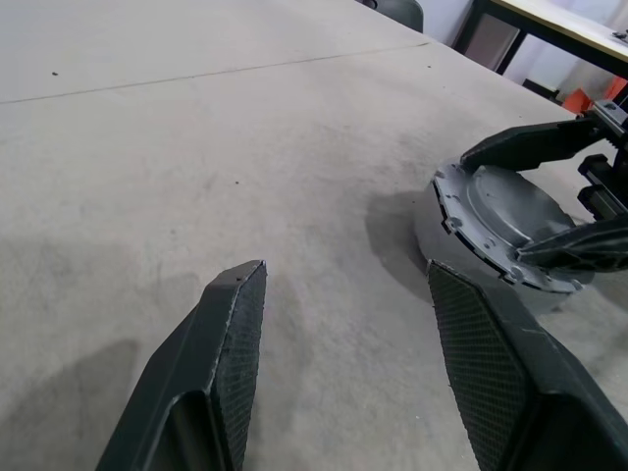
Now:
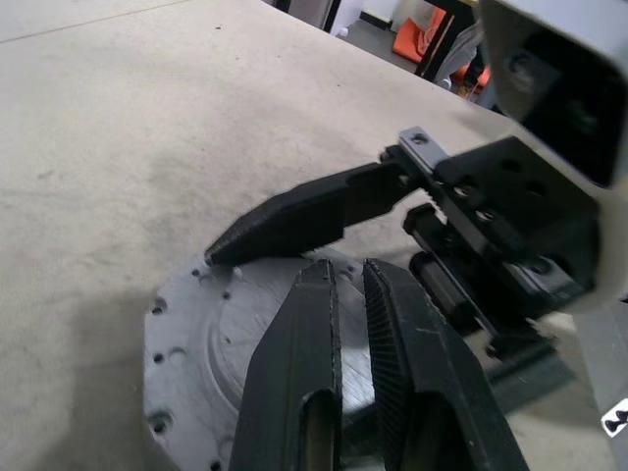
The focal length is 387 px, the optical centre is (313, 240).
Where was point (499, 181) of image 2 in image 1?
out of view
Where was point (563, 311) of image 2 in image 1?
out of view
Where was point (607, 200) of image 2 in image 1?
out of view
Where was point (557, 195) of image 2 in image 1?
out of view
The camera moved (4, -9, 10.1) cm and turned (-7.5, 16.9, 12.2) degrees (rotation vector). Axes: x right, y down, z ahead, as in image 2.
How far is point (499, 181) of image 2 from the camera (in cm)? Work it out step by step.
Same point in image 1: out of view, so can't triangulate
Depth ≈ 11.7 cm
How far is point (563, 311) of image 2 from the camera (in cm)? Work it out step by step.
Same point in image 1: out of view, so can't triangulate
Depth ≈ 11.0 cm
